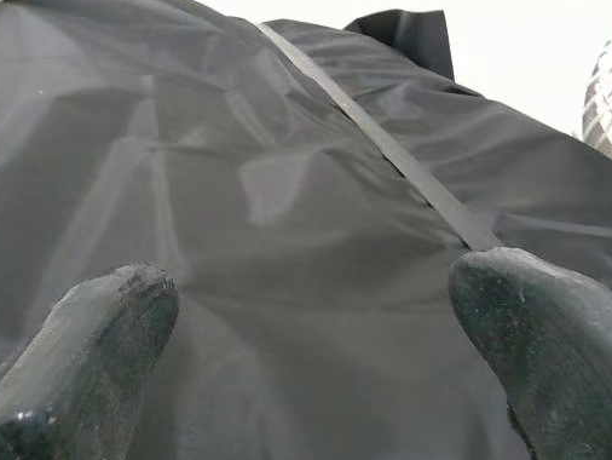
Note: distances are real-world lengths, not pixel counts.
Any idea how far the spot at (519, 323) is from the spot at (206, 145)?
17.6 cm
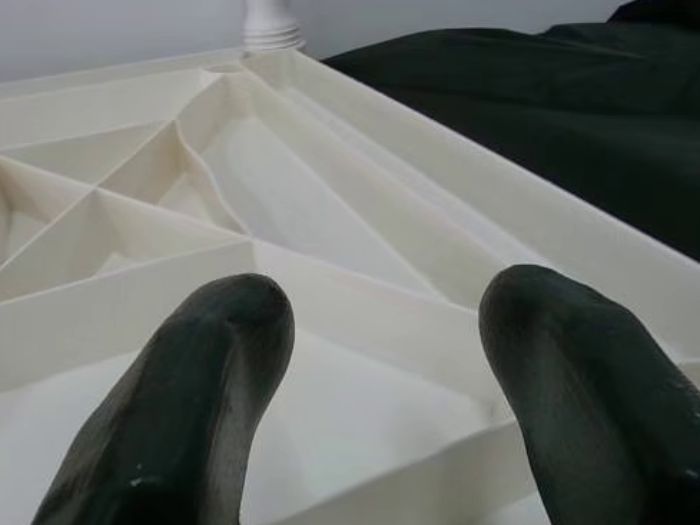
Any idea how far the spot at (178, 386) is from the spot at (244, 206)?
24.4 cm
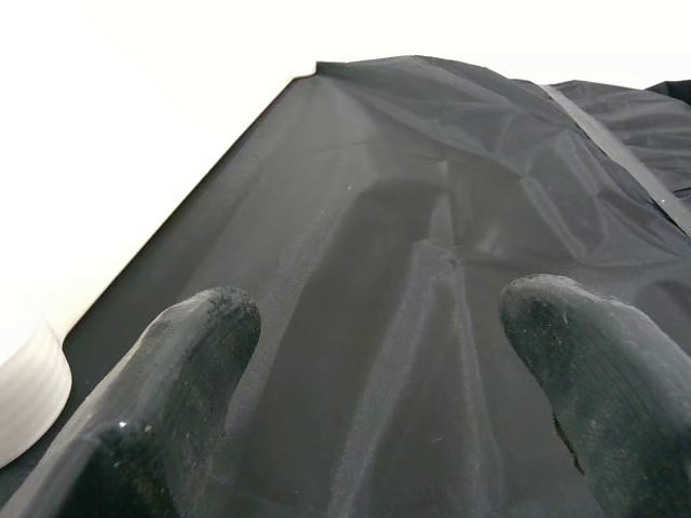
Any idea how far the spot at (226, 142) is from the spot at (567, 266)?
23.3 cm
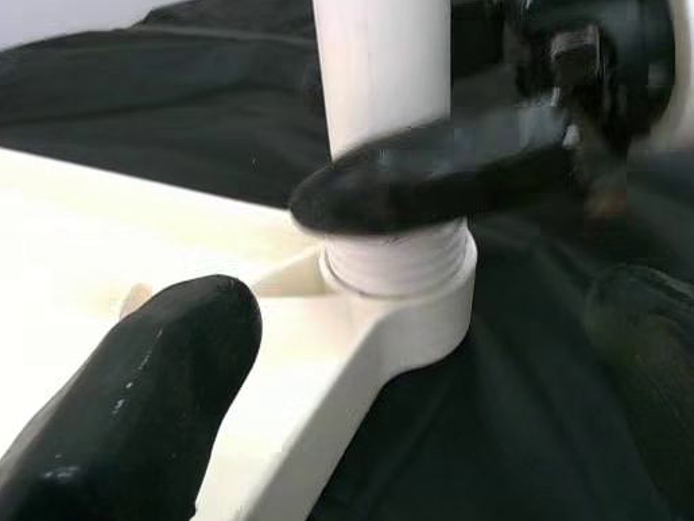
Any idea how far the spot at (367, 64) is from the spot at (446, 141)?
3.1 cm
